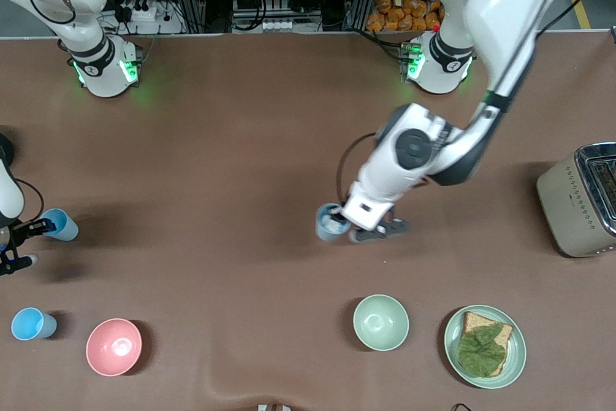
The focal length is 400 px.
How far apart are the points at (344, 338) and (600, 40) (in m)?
1.301
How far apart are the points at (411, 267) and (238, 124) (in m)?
0.648
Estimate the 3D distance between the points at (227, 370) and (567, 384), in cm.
81.5
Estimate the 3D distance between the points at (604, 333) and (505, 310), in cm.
23.9
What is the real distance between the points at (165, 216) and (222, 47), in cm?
60.0
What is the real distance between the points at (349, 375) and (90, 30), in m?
1.107
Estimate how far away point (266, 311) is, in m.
1.041
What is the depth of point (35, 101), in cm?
127.9
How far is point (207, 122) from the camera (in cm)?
124.0
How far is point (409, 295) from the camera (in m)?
1.044
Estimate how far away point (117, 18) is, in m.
2.245
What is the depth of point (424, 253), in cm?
108.2
